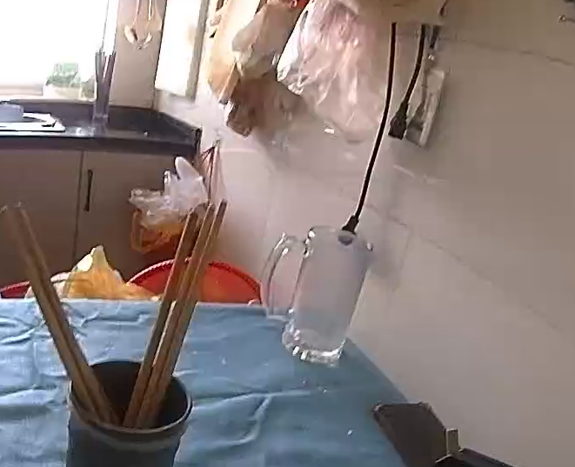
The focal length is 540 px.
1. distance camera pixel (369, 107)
33.8in
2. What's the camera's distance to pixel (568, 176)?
22.8in
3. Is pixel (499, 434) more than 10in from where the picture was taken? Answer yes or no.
yes
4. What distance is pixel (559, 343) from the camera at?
22.4in
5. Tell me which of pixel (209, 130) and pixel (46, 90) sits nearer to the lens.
pixel (209, 130)
